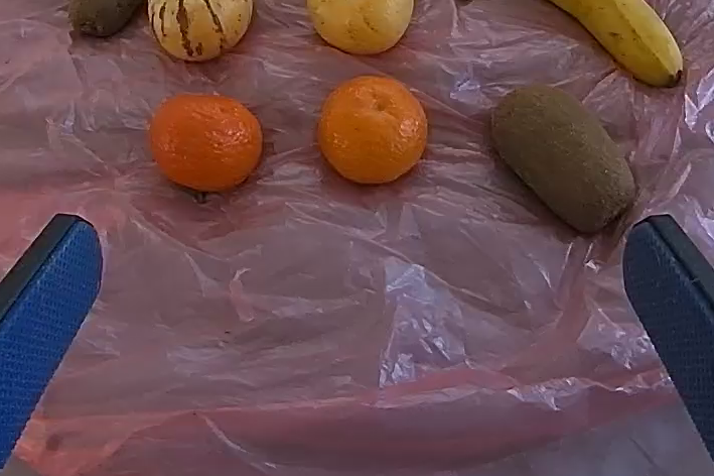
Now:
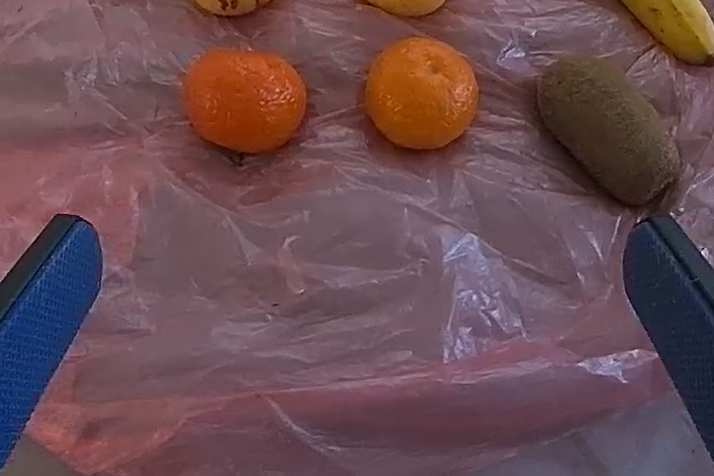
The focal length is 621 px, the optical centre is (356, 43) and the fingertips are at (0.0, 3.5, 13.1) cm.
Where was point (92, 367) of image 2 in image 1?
[62, 387]
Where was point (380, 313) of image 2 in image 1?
[324, 340]
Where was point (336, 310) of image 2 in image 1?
[283, 337]
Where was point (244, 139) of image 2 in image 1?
[202, 179]
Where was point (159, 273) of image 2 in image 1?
[125, 304]
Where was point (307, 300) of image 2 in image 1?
[256, 328]
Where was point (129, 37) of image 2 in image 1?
[105, 85]
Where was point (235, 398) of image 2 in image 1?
[174, 416]
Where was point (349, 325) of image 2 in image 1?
[295, 351]
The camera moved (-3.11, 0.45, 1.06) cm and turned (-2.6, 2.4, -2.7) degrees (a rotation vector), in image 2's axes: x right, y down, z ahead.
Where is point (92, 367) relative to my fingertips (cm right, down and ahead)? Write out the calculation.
In image 1: (62, 387)
Lens distortion: too large to triangulate
Estimated depth ≈ 16.1 cm
Right of the camera ≈ -8.2 cm
Down from the camera ≈ 10.1 cm
Offset = (right, down, depth) - fingertips = (-8.2, 10.1, 16.1) - (0.0, 3.5, 13.1) = (-8.2, 6.6, 3.0) cm
Between the fingers? no
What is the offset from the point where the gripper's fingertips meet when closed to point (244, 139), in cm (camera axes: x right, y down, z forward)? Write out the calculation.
In image 1: (202, 179)
Lens distortion: small
Without the rotation = (202, 179) rotated by (2.6, -2.4, 2.7) degrees = (170, 143)
Parallax in x = 170 - 244 = -74 px
Pixels from centre = 170 - 356 = -186 px
Depth = (focal length · move right - pixels from centre · move ahead) / parallax = (621 · (-3.11) - (-186) · 1.06) / (-74) = (-1931.31 - (-197.16)) / (-74) = -1734.15 / (-74) = 23.4 cm
Right of the camera = (x - centre x) · depth / focal length = (244 - 356) · 23.4 / 621 = -4.2 cm
Down from the camera = (y - centre y) · depth / focal length = (139 - 43) · 23.4 / 621 = 3.6 cm
Offset = (right, down, depth) - fingertips = (-4.2, 3.6, 23.4) - (0.0, 3.5, 13.1) = (-4.2, 0.1, 10.3) cm
Between the fingers? no
